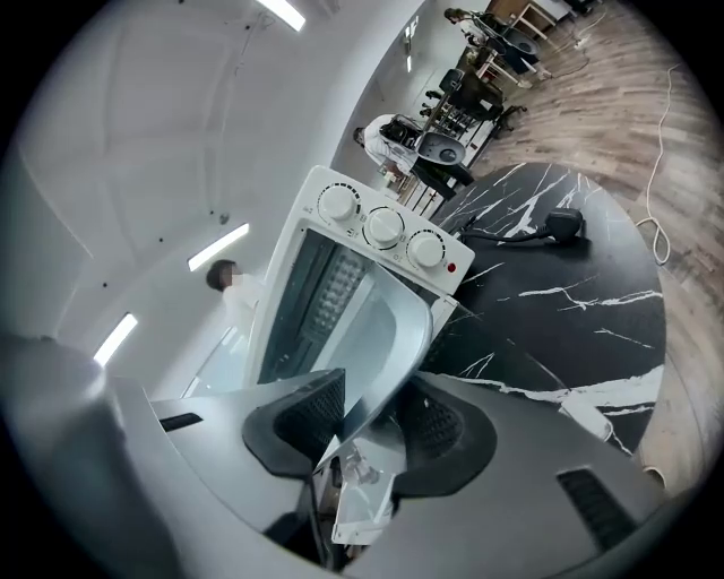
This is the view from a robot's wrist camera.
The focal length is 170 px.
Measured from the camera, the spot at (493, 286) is 19 cm away.
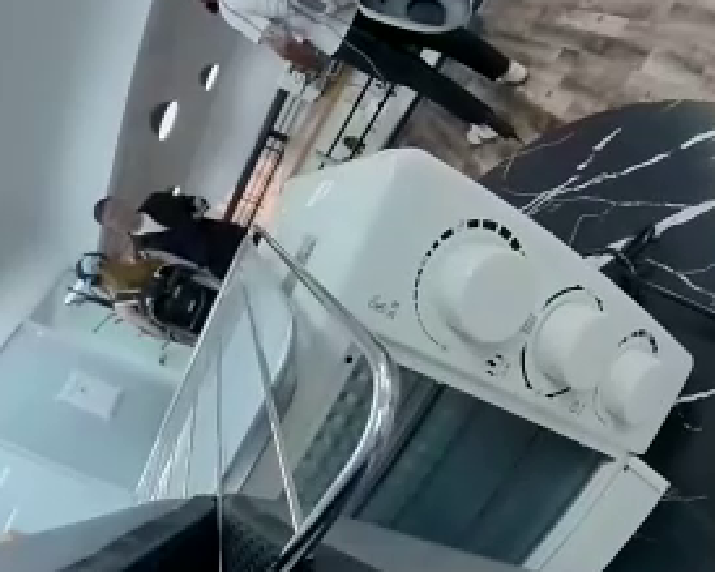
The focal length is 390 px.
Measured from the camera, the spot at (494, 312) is 15 cm away.
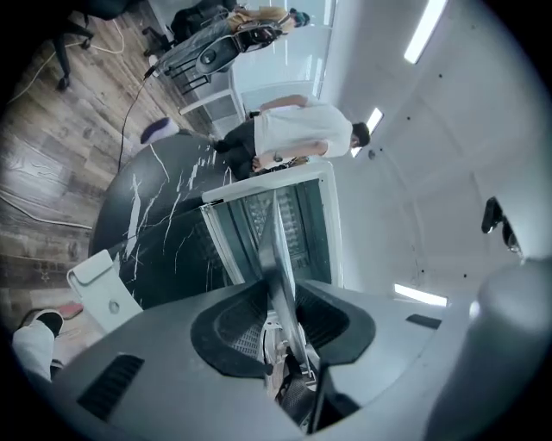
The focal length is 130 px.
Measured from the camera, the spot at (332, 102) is 235 cm away.
